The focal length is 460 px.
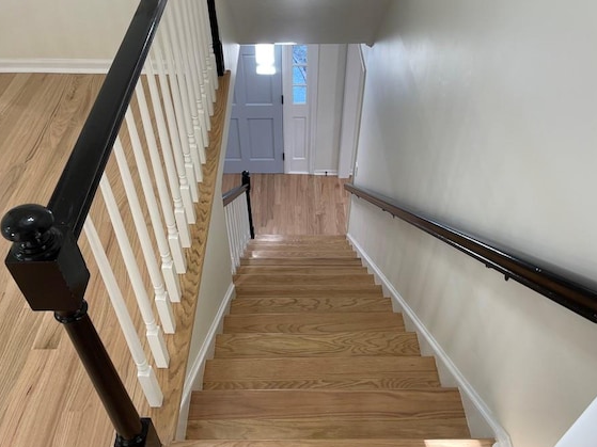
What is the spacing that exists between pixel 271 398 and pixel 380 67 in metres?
2.66

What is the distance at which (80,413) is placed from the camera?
1.30m

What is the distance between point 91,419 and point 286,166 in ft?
18.1

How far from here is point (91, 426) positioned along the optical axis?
4.18ft

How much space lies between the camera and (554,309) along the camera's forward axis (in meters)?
1.14

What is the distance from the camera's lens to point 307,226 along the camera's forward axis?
19.2ft

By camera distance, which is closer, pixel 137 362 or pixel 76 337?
pixel 76 337

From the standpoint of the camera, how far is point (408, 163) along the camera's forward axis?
260 centimetres

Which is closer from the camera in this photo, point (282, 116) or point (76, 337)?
point (76, 337)

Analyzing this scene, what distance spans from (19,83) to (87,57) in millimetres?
373

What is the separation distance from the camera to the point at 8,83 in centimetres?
246

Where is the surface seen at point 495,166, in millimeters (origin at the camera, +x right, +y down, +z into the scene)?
(615, -177, 1447)

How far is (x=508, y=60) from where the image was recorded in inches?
53.3

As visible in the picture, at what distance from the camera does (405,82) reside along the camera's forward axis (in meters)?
2.68

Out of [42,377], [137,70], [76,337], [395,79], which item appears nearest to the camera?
[76,337]

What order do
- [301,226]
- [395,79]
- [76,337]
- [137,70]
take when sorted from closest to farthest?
[76,337]
[137,70]
[395,79]
[301,226]

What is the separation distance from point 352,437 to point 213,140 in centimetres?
140

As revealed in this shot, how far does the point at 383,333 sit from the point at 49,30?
2379mm

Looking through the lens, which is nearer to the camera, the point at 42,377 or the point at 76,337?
the point at 76,337

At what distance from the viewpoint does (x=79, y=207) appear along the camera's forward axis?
32.4 inches

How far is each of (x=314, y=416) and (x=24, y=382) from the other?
0.94 metres

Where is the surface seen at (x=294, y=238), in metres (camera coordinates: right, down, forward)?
(-0.05, 0.17, 5.20)

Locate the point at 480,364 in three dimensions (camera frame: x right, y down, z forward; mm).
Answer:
(627, 487, 1601)
